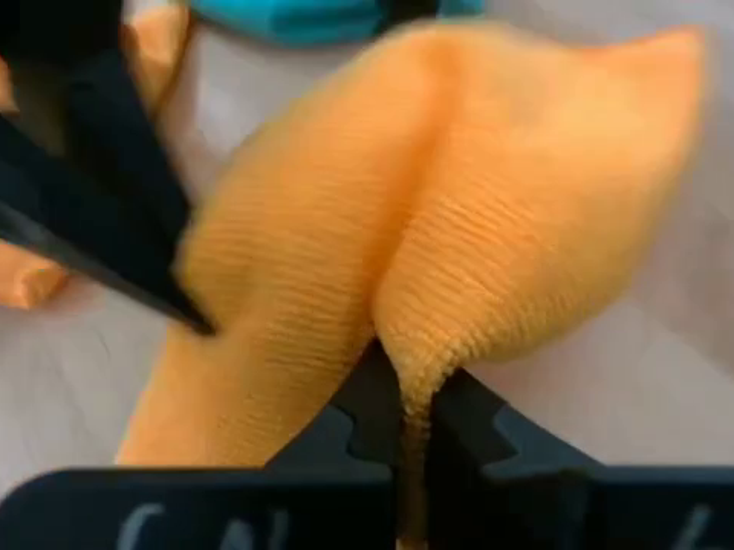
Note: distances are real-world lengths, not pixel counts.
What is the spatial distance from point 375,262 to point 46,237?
0.205ft

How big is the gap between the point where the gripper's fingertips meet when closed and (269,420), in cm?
3.4

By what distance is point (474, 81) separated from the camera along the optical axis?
9.9 centimetres

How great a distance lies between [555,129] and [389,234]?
39mm

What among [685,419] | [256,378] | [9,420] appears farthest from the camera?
[9,420]

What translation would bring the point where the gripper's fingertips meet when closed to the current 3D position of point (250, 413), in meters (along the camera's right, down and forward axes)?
(-0.036, 0.012, 0.001)

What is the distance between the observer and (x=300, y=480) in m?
0.034

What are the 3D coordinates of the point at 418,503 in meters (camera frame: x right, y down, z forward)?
(0.008, 0.038, 0.082)

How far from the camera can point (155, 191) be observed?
0.101 m

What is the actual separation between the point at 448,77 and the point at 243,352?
7.1cm

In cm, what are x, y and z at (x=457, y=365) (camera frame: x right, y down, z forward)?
(1.6, 1.6, 8.6)

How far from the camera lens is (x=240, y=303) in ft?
0.339

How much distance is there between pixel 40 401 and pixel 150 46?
185mm

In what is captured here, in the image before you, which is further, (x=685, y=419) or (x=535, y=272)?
(x=685, y=419)

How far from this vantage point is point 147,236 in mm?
100

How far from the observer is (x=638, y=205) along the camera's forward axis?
0.099m

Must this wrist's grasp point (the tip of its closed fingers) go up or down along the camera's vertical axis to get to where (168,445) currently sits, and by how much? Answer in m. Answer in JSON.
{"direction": "down", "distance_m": 0.022}

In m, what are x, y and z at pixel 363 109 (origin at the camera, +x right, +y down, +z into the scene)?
(-0.001, -0.032, 0.097)

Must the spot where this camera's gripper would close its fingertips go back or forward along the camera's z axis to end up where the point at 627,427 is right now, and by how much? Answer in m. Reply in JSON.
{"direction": "forward", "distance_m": 0.058}

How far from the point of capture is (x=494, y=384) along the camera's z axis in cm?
18.1

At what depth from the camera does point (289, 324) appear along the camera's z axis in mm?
102

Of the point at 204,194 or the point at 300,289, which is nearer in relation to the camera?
the point at 300,289

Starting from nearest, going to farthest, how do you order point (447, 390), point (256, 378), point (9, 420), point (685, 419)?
point (447, 390) → point (256, 378) → point (685, 419) → point (9, 420)

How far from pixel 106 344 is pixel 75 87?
6.17 inches

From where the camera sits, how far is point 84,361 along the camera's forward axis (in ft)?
0.724

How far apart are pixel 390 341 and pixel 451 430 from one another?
0.083 feet
